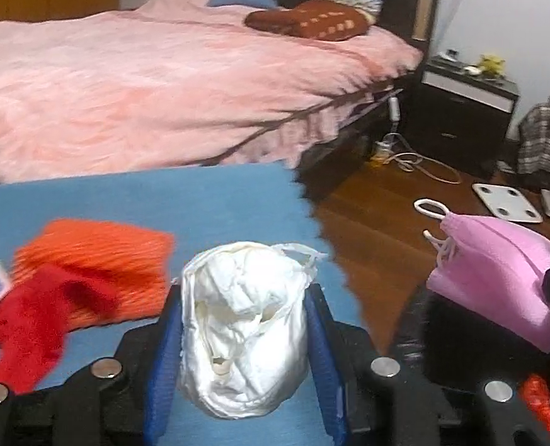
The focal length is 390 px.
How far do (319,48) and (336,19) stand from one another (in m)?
0.395

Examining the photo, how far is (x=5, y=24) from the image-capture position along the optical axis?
1322 mm

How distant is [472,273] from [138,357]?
0.513 ft

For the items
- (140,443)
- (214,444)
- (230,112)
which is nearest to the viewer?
(140,443)

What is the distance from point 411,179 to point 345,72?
654 millimetres

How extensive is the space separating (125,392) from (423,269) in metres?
1.196

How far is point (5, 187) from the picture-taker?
41.8cm

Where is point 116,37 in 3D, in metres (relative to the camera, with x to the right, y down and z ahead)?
(-0.575, -0.677, 1.210)

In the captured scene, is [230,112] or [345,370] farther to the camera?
[230,112]

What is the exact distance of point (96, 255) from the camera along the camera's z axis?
0.285 meters

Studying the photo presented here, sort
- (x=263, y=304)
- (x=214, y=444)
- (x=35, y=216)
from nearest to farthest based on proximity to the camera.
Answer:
(x=263, y=304)
(x=214, y=444)
(x=35, y=216)

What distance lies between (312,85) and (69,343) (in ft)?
3.150

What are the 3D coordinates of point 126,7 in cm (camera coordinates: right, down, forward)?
(-133.5, -197.2, 295.1)

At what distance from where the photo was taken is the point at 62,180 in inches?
17.64

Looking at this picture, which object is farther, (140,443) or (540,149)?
(540,149)

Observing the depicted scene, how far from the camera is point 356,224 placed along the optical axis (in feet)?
4.315

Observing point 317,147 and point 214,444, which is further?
point 317,147

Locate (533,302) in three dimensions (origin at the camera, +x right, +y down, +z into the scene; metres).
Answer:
(0.118, 0.038, 0.144)

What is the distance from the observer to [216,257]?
10.8 cm

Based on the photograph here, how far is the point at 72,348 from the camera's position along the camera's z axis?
0.852ft

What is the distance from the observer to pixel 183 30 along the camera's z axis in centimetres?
136.5

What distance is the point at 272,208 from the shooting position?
1.475ft

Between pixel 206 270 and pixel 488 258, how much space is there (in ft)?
0.434
